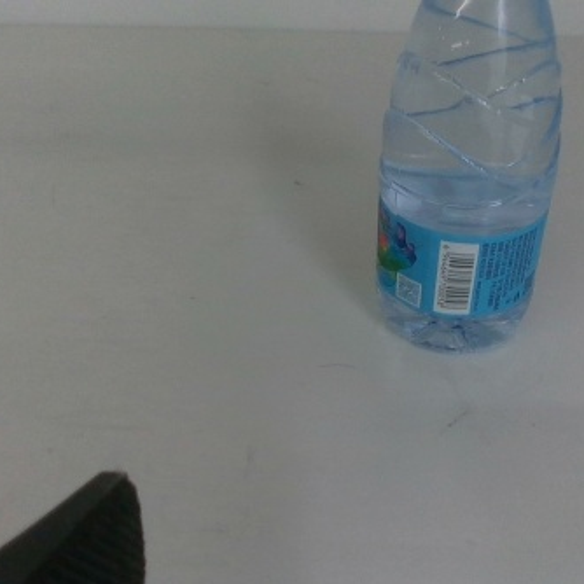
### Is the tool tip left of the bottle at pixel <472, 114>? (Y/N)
Y.

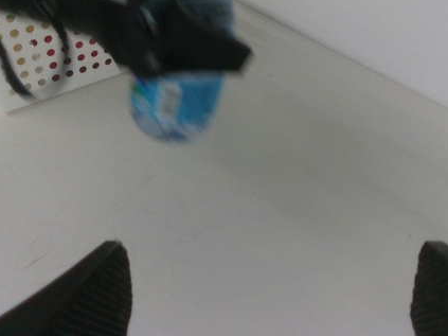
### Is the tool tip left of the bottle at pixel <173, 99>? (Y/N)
N.

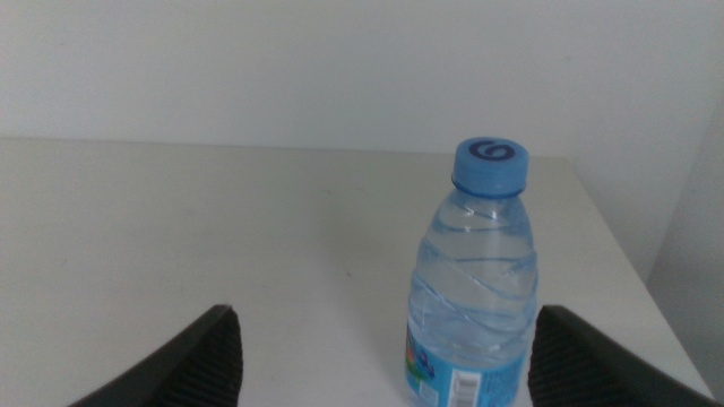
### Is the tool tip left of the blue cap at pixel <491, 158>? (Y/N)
Y.

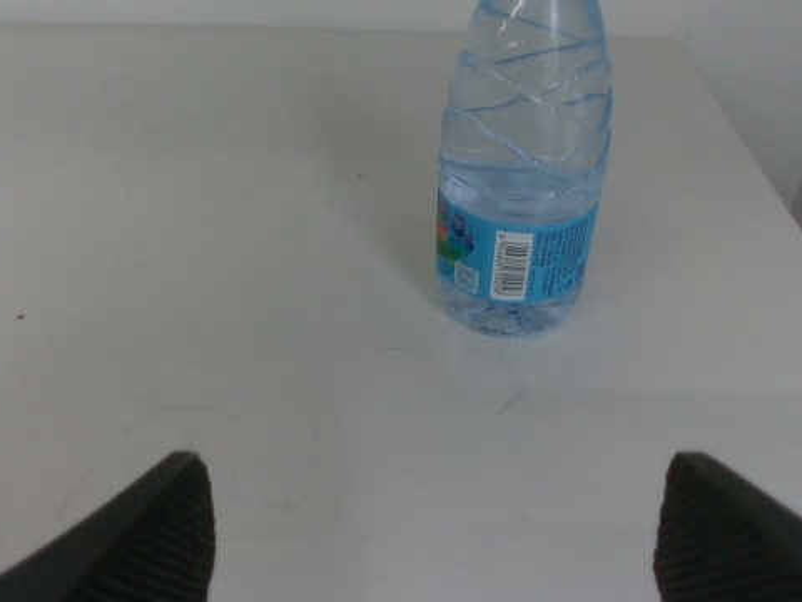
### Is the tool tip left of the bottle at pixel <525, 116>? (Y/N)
Y.

